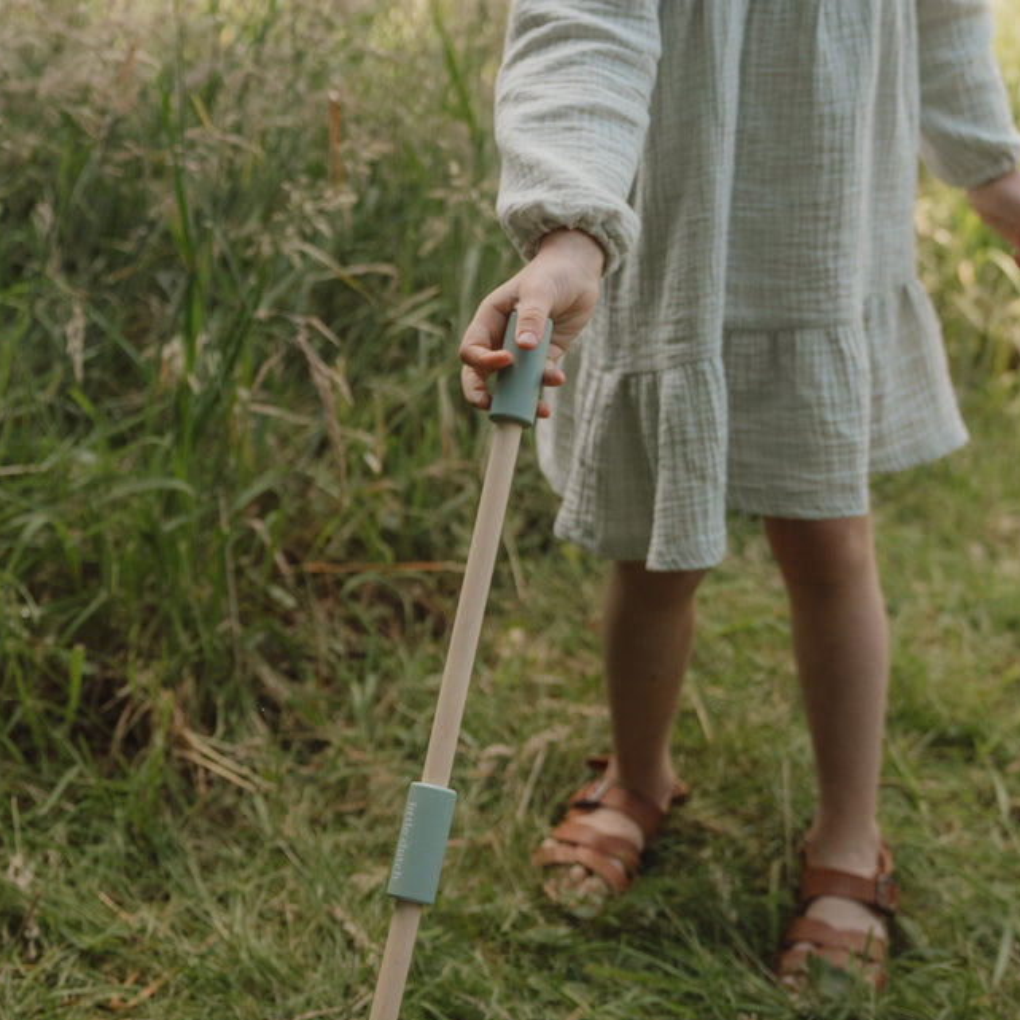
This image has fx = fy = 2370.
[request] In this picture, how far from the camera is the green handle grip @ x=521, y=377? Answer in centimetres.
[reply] 113.7 cm
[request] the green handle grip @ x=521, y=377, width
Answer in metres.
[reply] 0.022 m
